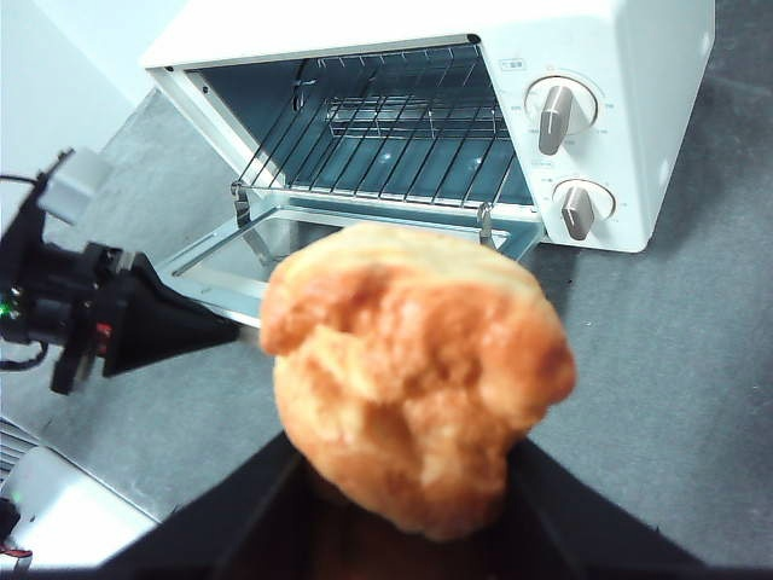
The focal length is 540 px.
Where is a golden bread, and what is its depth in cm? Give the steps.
Position in the image: (411, 373)
Opposite edges: (271, 278), (520, 437)
Apparent span = √((520 − 271)² + (437 − 278)²) = 295 px
Physical span ≈ 4.6 cm
Distance = focal length × physical span ÷ apparent span = 540 × 4.6 ÷ 295 = 8.4 cm
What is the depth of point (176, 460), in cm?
45.5
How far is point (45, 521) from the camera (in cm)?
48.0
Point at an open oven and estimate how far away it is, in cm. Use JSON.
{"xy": [627, 73], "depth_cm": 25.1}
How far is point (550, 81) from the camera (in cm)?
26.5
